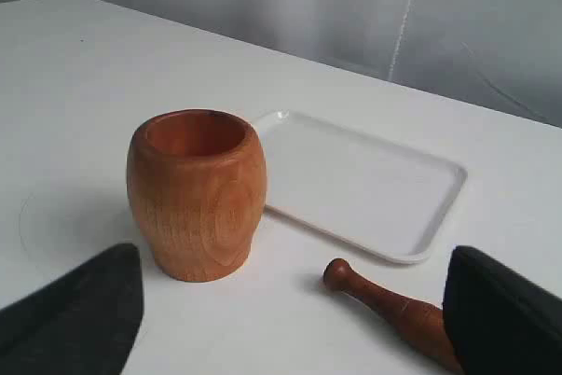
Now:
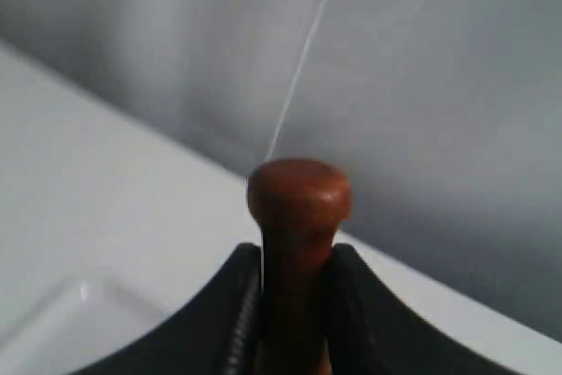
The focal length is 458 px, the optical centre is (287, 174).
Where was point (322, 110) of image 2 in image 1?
[436, 18]
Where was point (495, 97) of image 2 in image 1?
out of view
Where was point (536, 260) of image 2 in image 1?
out of view
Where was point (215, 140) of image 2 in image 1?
[345, 65]
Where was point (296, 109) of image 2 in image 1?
[413, 22]
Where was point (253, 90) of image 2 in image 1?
[375, 13]
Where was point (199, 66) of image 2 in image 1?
[332, 3]
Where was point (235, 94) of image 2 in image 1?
[361, 21]
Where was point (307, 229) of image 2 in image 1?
moved
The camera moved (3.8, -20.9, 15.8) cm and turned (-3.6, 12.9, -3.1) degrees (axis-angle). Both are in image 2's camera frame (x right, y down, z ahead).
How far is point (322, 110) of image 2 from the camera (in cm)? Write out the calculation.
In image 1: (436, 18)
Lens distortion: small
Corrected for the turn = (436, 18) rotated by (3.6, -12.9, 3.1) degrees = (339, -1)
Parallax in y = -1 - 110 = -111 px
Pixels from centre = -1 - 174 = -175 px
Depth = (focal length * move down - pixels from centre * move ahead) / parallax = (458 * (-20.9) - (-175) * 15.8) / (-111) = (-9572.2 - (-2765)) / (-111) = -6807.2 / (-111) = 61.3 cm
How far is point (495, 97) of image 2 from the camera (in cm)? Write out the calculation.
In image 1: out of view, so can't triangulate
Depth by eye ≈ 52.4 cm
